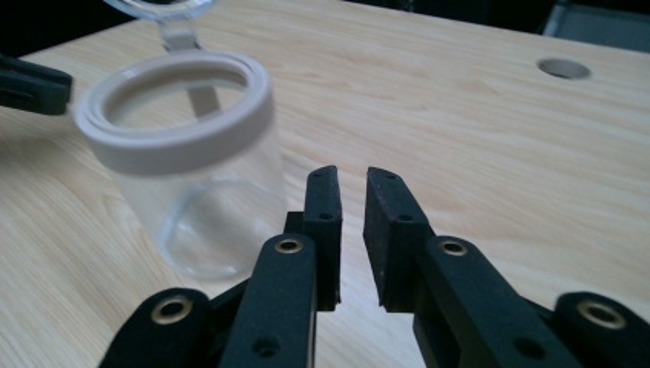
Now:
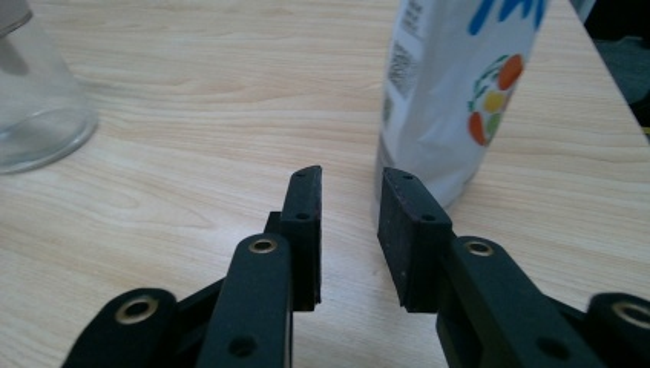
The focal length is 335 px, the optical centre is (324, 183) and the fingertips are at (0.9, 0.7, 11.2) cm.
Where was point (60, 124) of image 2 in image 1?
[254, 218]
